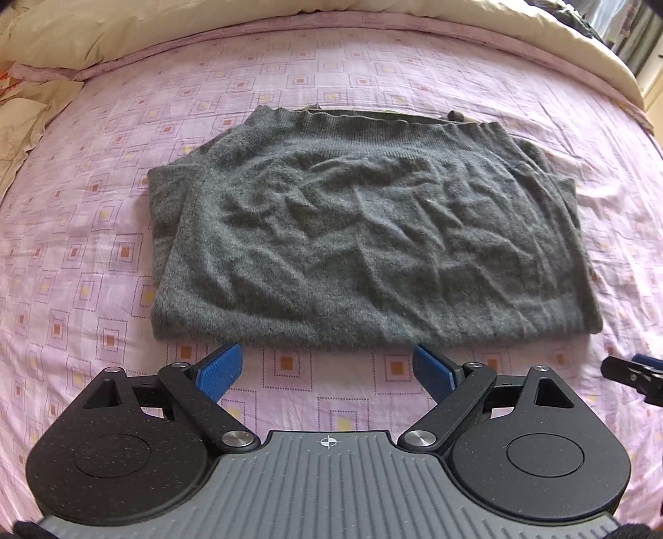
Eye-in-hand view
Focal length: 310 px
How much distance lies between the point at (98, 364) and the point at (424, 527), point to point in cm? Tell me briefly.

About 27.5 centimetres apart.

Let me know the depth of the point at (333, 250). Use cm. Answer in a sentence.

That's 23.3 centimetres.

How much farther from the camera is the point at (304, 182) than the point at (155, 387) in cm? Answer in a sentence.

The point at (304, 182) is 17.2 centimetres farther back.

